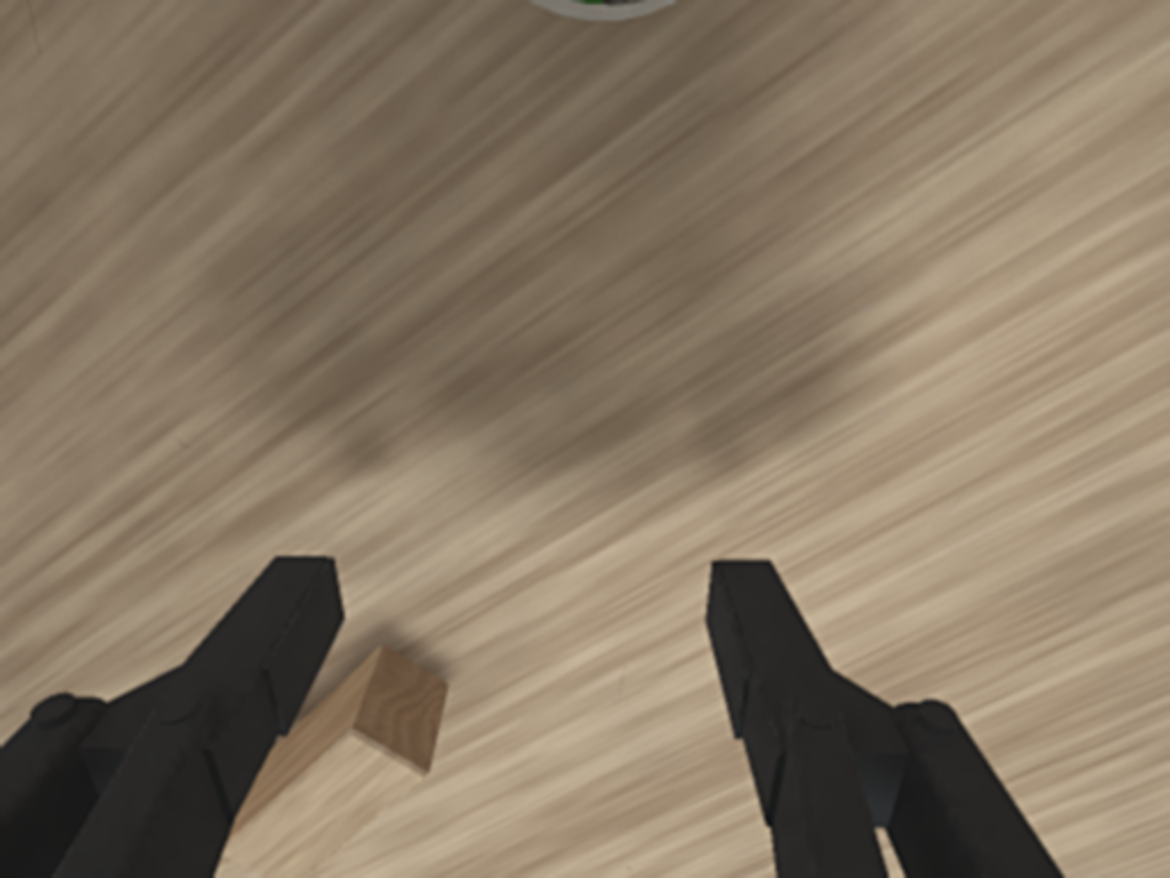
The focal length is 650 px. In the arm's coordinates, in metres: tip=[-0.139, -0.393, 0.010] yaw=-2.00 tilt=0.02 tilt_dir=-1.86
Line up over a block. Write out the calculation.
Block: pixel (341, 767)
Spot straight below the gripper: (534, 489)
Offset right in the picture: about -0.044 m
Offset up in the picture: about -0.056 m
Picture right, in the arm's axes = (cos(yaw), sin(yaw)) = (cos(-2.00), sin(-2.00)) = (-0.416, -0.909)
Picture up, in the arm's axes = (-sin(yaw), cos(yaw)) = (0.909, -0.416)
Move = offset right * picture right + offset up * picture up = -0.044 * (-0.416, -0.909) + (-0.056) * (0.909, -0.416) = (-0.033, 0.063) m
Goal = tip + move = (-0.139, -0.393) + (-0.033, 0.063) = (-0.172, -0.330) m
Length of the move = sqrt((-0.033)^2 + 0.063^2) = 0.071 m
Lined up to begin with (within 0.02 m)? 0.071 >= 0.02, so no
